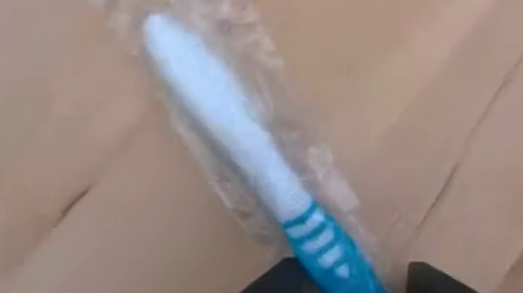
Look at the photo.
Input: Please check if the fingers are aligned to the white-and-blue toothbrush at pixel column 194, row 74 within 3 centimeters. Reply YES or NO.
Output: NO
